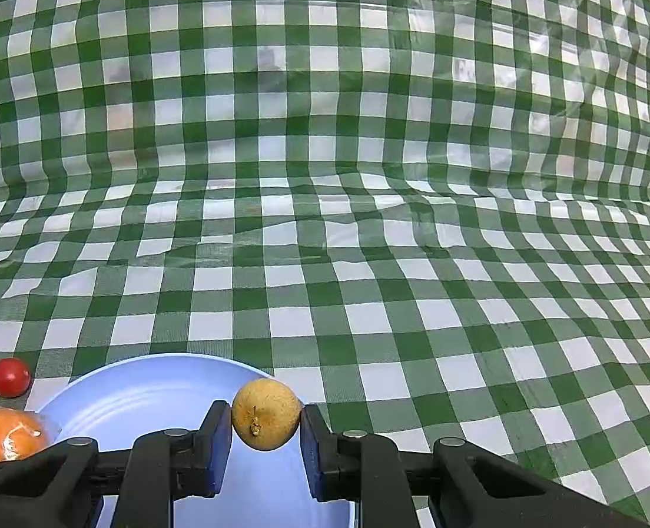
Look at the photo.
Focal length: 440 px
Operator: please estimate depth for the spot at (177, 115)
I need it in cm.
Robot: 48.9cm
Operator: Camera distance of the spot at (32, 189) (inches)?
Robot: 18.7in
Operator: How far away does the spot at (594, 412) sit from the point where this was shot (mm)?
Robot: 287mm
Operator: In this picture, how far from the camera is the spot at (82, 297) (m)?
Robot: 0.340m
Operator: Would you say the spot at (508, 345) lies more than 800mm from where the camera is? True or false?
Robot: False
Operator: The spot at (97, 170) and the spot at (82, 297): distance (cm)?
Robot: 22.2cm
